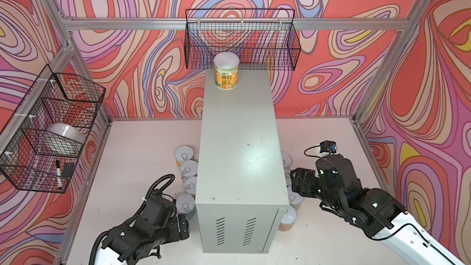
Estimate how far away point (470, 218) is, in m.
0.709
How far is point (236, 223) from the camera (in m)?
0.666
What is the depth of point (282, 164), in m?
0.652
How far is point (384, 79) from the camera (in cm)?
109.3
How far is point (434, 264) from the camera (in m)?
0.429
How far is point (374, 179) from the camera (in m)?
1.040
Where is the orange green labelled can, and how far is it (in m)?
(287, 224), 0.852 m
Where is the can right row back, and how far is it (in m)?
(287, 161), 1.014 m
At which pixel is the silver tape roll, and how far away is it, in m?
(63, 138), 0.715 m
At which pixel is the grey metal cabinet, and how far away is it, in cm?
(241, 197), 58.8 cm
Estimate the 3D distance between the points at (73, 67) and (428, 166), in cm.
129.9
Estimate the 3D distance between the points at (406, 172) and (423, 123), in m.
0.197
